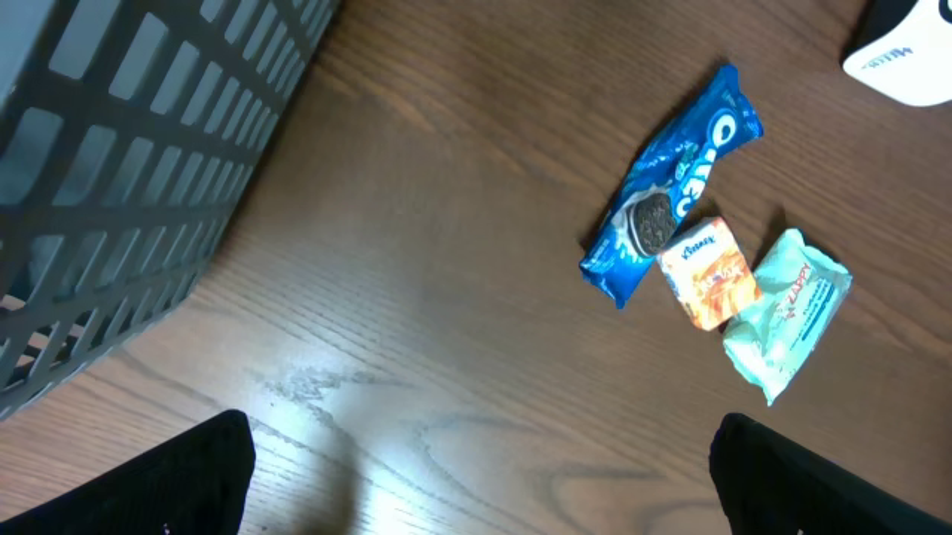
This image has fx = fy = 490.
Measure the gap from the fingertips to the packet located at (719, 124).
~330 millimeters

